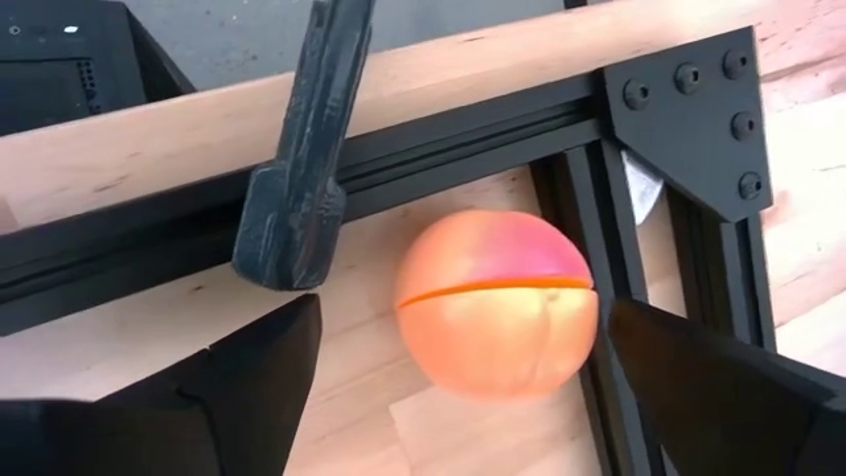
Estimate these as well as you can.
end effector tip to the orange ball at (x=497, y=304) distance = 0.015 meters
